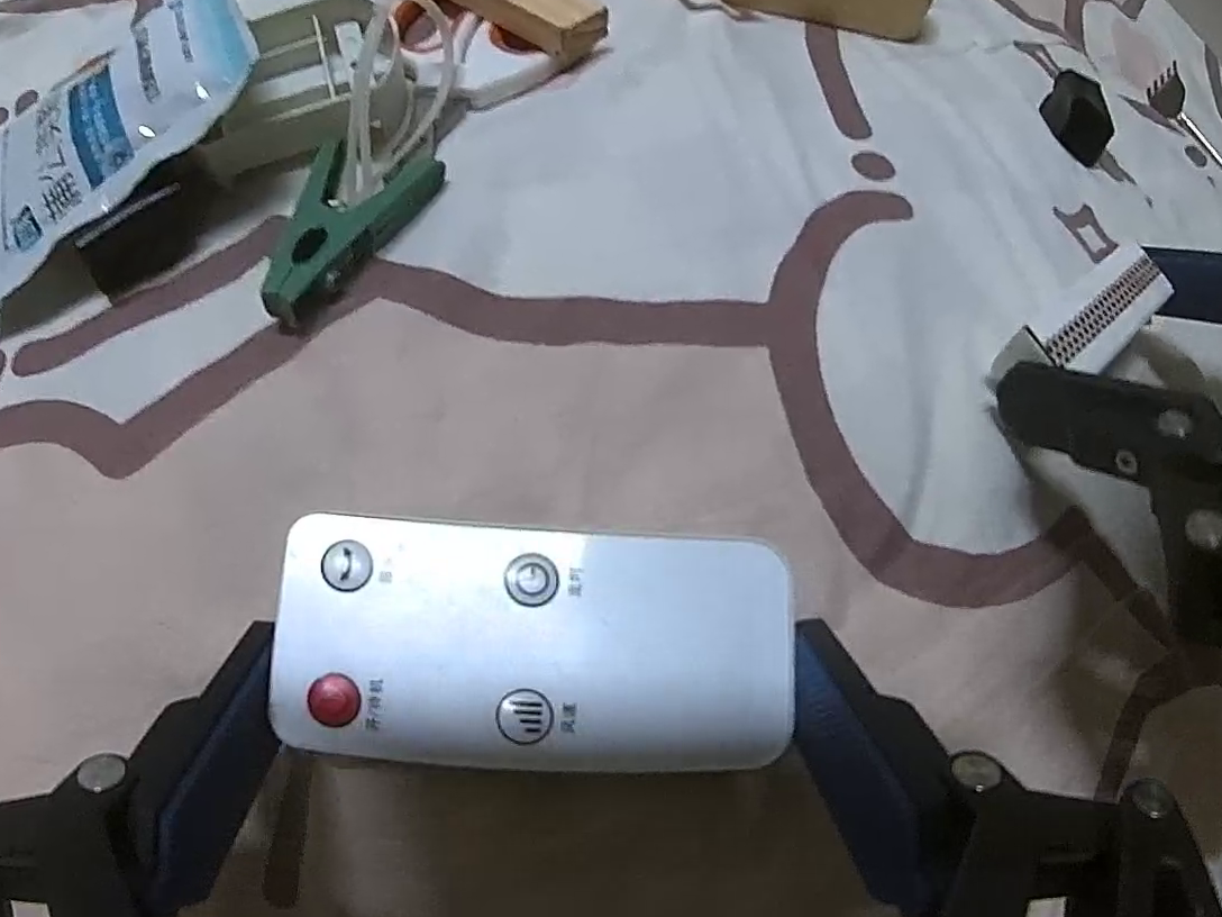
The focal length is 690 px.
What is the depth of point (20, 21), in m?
0.187
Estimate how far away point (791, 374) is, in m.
0.138
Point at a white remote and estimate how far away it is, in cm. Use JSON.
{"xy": [422, 643], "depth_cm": 10.3}
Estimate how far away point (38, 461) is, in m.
0.131
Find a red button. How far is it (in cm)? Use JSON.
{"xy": [335, 699], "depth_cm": 9.8}
